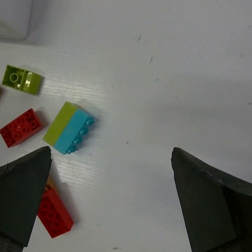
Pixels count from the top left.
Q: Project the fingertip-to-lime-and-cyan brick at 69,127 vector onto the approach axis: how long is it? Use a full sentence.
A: The axial distance from the jaws to the lime-and-cyan brick at 69,127 is 10.0 cm.
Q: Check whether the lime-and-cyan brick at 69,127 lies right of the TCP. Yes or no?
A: no
